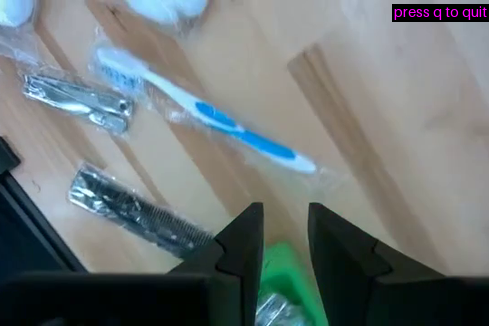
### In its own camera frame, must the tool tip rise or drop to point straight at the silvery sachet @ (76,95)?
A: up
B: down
A

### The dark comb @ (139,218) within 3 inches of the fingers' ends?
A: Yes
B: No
B

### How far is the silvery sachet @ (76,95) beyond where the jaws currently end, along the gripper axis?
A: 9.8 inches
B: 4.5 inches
B

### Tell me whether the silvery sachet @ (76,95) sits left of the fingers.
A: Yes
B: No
A

